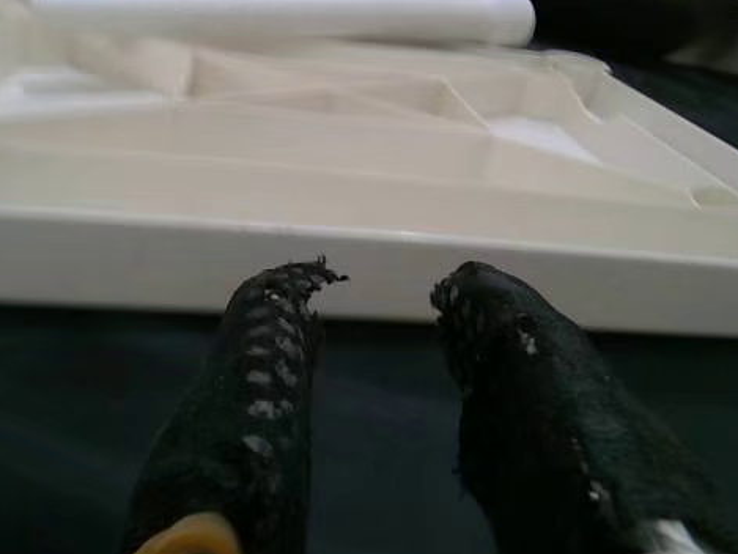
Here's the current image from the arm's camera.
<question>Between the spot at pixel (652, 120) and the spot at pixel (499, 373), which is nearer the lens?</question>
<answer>spot at pixel (499, 373)</answer>
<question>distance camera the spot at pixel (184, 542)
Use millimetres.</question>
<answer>55</answer>
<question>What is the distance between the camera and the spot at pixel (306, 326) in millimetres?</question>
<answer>83</answer>
